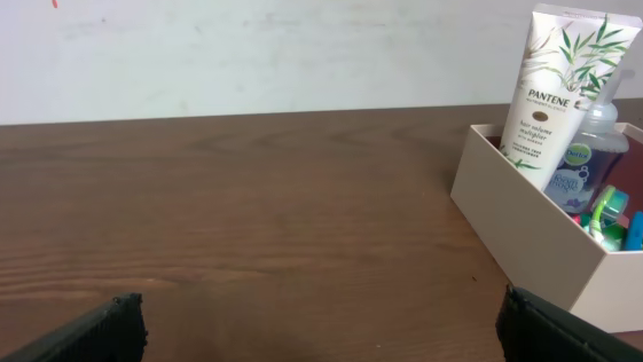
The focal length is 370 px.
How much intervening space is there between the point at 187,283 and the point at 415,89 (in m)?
0.50

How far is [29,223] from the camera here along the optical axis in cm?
36.1

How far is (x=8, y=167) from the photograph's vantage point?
44.1 cm

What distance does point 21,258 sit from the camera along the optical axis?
0.32 m

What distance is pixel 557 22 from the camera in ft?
0.98

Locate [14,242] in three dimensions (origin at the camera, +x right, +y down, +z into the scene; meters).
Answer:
(-0.287, 0.057, 0.339)

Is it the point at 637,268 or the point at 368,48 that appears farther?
the point at 368,48

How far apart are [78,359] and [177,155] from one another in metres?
0.45

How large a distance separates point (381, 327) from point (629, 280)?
17.2 cm

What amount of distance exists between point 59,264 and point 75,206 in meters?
0.09

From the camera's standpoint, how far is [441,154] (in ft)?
1.74

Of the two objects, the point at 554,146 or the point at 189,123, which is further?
the point at 189,123

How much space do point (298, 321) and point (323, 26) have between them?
1.417ft

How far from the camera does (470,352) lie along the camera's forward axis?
0.901 ft

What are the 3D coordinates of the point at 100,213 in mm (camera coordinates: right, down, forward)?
(-230, 34, 380)

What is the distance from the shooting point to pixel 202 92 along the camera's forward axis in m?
0.57

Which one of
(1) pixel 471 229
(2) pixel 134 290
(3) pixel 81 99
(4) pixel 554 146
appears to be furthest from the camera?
(3) pixel 81 99

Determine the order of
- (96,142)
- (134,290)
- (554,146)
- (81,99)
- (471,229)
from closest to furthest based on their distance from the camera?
(134,290), (554,146), (471,229), (96,142), (81,99)

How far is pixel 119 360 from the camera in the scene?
8.3cm

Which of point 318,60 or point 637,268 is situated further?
point 318,60

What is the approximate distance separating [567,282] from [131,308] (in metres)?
0.29

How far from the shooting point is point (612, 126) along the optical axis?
0.35 meters

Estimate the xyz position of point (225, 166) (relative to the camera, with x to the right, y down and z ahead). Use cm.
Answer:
(-12.2, -1.8, 47.1)
